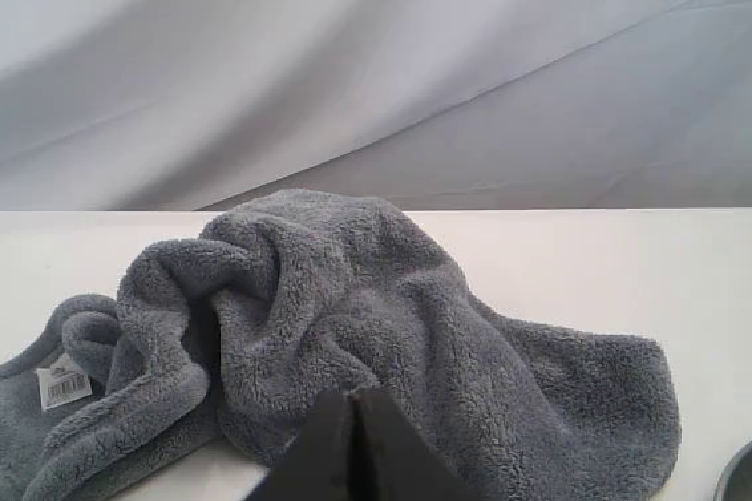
The forward offset of the small white label @ (63, 386) from the gripper's fingertips along the gripper's pointing direction is 0.275 meters.
To grasp the small white label @ (63, 386), the jaws have to slide left.
